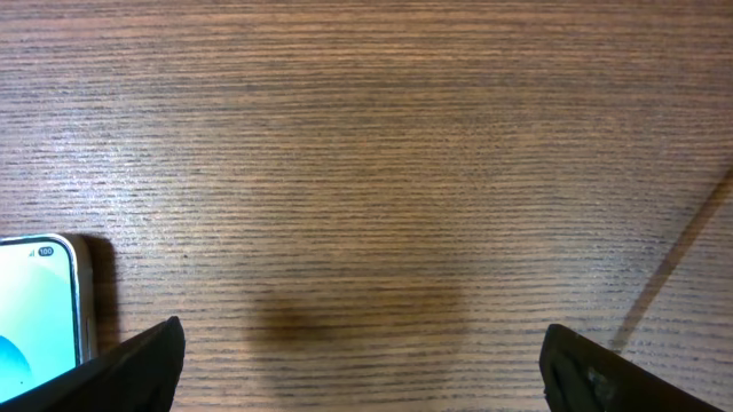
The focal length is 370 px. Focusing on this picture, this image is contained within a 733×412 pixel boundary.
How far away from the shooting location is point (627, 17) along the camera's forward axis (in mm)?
126

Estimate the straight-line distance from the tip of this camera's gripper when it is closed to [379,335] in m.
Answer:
0.03

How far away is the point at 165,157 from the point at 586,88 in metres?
0.14

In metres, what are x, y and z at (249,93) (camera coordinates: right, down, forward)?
(-0.038, -0.037, 0.124)

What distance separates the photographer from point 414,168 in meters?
0.12

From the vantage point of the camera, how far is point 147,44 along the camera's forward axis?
125 millimetres

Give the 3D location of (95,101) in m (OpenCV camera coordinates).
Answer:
(-0.090, -0.035, 0.123)

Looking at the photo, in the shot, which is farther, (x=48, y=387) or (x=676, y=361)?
(x=676, y=361)

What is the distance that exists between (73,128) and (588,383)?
6.42 inches

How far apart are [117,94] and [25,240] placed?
0.05 m

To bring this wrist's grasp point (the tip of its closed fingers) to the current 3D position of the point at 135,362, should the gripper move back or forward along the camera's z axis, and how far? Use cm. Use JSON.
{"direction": "back", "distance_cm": 1.9}

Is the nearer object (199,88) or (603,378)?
(603,378)

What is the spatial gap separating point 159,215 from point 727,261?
0.19 metres

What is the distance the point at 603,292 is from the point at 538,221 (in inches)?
1.23

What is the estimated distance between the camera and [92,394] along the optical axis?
0.210 feet

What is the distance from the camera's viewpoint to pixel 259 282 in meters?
0.12

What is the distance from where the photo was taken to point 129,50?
0.12 meters

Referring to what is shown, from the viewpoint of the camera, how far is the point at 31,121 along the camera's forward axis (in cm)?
12.3

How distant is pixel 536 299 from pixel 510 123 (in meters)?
0.06

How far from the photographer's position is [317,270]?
121mm

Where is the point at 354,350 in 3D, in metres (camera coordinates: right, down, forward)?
(-0.003, 0.047, 0.119)

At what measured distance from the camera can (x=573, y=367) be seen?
0.266 ft

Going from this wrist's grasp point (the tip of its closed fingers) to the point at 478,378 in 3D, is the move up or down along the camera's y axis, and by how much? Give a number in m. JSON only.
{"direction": "down", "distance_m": 0.021}

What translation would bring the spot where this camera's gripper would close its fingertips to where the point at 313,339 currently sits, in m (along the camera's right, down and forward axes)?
(-0.016, 0.008, 0.025)
